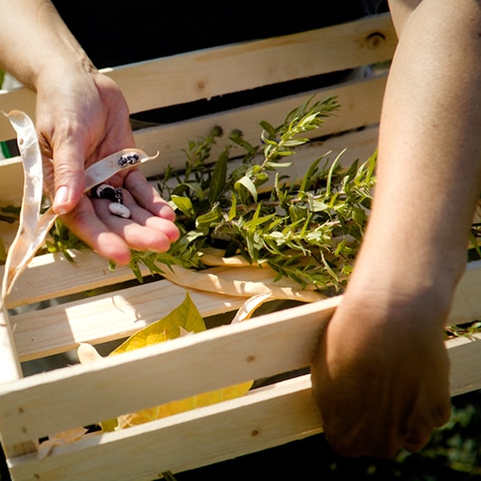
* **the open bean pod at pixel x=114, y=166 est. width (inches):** 0.7
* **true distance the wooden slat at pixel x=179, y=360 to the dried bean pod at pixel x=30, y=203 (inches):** 8.0
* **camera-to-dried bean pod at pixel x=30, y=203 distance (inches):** 37.8
